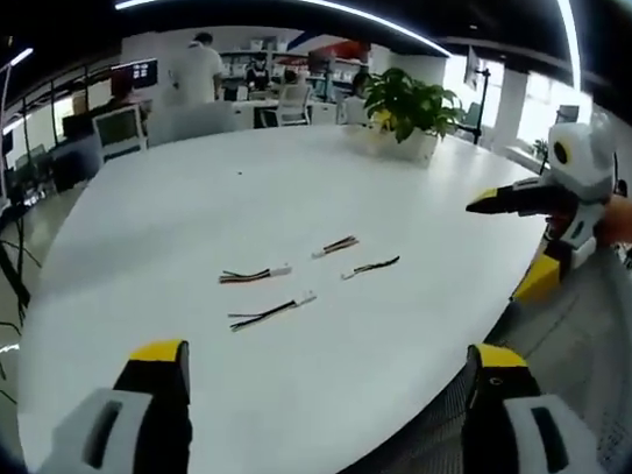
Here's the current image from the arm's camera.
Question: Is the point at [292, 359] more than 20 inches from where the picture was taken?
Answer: No

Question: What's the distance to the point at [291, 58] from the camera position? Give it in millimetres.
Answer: The depth is 4519 millimetres.

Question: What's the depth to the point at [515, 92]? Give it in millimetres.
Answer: I'd say 3009 millimetres.

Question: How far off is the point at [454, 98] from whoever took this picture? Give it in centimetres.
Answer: The camera is 59.3 centimetres from the point at [454, 98].

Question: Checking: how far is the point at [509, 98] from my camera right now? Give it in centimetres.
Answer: About 317.2 centimetres from the camera.

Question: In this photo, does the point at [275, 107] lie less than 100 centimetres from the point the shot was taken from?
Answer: No

